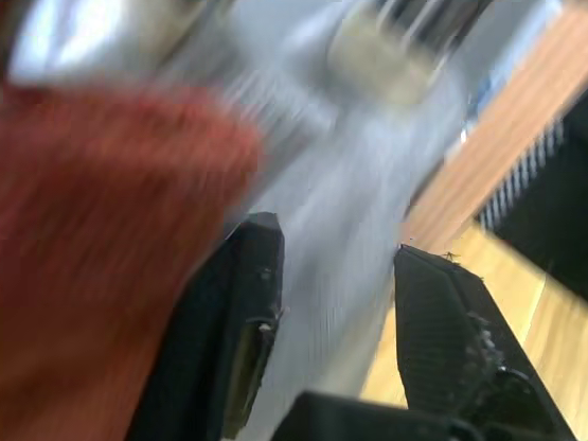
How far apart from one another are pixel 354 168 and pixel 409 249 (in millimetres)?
27

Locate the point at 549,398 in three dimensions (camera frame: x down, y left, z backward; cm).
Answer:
(2.6, -3.8, -5.9)

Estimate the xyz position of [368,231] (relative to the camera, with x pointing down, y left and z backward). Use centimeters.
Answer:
(0.3, -2.0, -11.0)

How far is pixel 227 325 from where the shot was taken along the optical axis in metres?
0.065

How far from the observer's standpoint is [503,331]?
0.067 m

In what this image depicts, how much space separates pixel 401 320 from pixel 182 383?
0.166 feet

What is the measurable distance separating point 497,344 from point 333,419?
0.031 metres

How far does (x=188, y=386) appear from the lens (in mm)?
59

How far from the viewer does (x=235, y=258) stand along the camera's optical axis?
2.88 inches

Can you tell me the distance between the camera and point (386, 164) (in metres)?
0.115

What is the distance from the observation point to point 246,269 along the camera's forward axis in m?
0.072

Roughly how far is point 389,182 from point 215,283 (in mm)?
63

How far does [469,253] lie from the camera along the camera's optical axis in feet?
1.374

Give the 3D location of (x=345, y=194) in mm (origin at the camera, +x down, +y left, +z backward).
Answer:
(-7, -14, -109)

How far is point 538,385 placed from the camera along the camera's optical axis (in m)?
0.060

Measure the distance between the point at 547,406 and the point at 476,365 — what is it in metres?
0.011

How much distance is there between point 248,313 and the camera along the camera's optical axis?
0.066m
